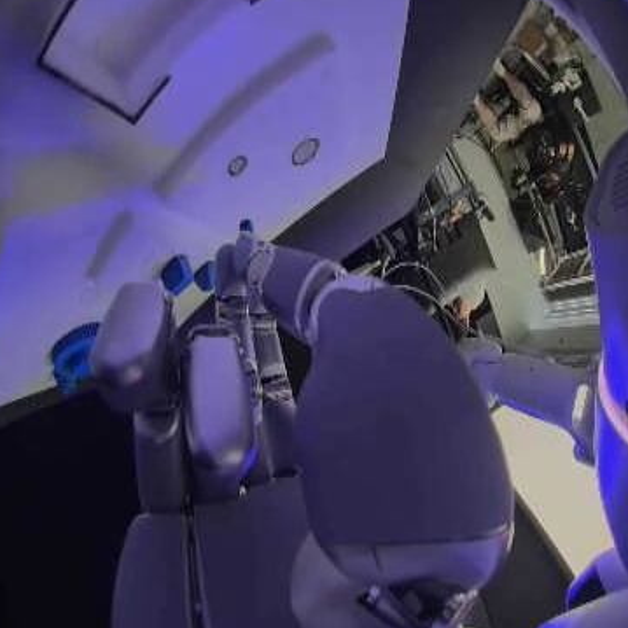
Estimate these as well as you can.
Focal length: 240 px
- Figure out whether point (341, 188) or point (132, 165) is nearer the camera.
(1) point (132, 165)
(2) point (341, 188)
- (1) point (132, 165)
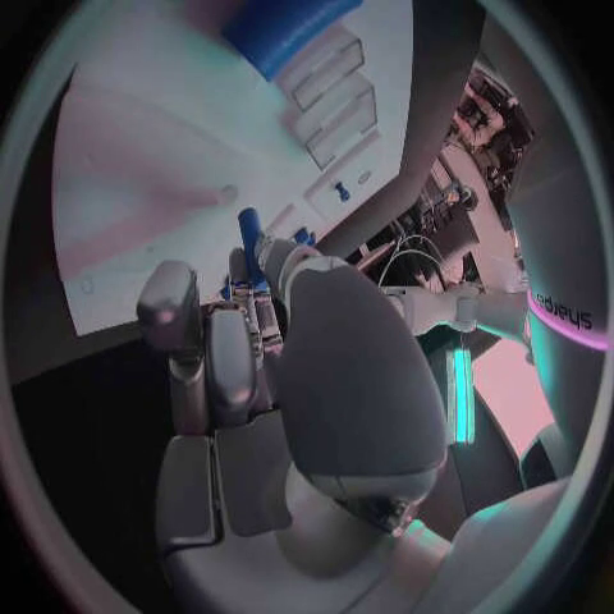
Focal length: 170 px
- Figure out whether point (394, 183) or point (257, 202) is nearer the camera.
(1) point (394, 183)
(2) point (257, 202)
- (2) point (257, 202)
